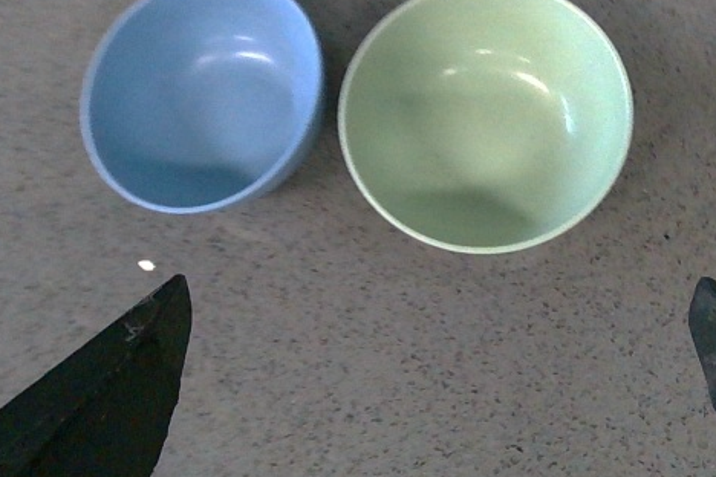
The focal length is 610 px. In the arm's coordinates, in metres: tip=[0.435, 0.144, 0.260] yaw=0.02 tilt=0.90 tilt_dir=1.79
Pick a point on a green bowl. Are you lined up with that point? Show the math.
Green bowl: pixel (485, 113)
Going straight down, the gripper lands at: (493, 350)
Offset right in the picture ≈ 0.003 m
Offset up in the picture ≈ 0.121 m
Picture right, in the arm's axes = (cos(yaw), sin(yaw)) = (cos(0.02), sin(0.02)) = (1.000, 0.020)
Picture up, in the arm's axes = (-sin(yaw), cos(yaw)) = (-0.020, 1.000)
Move = offset right · picture right + offset up · picture up = 0.003 · (1.000, 0.020) + 0.121 · (-0.020, 1.000) = (0.001, 0.121) m
Goal = tip + move = (0.435, 0.144) + (0.001, 0.121) = (0.436, 0.265) m
Length of the move = √(0.001² + 0.121²) = 0.121 m
Lined up (within 0.02 m)? 0.121 ≥ 0.02, so no
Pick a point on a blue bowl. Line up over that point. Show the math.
Blue bowl: pixel (201, 89)
Going straight down, the gripper lands at: (493, 350)
Offset right in the picture ≈ -0.160 m
Offset up in the picture ≈ 0.145 m
Picture right, in the arm's axes = (cos(yaw), sin(yaw)) = (cos(0.02), sin(0.02)) = (1.000, 0.020)
Picture up, in the arm's axes = (-sin(yaw), cos(yaw)) = (-0.020, 1.000)
Move = offset right · picture right + offset up · picture up = -0.160 · (1.000, 0.020) + 0.145 · (-0.020, 1.000) = (-0.163, 0.142) m
Goal = tip + move = (0.435, 0.144) + (-0.163, 0.142) = (0.272, 0.286) m
Length of the move = √((-0.163)² + 0.142²) = 0.216 m
Lined up to begin with (within 0.02 m)? 0.216 ≥ 0.02, so no
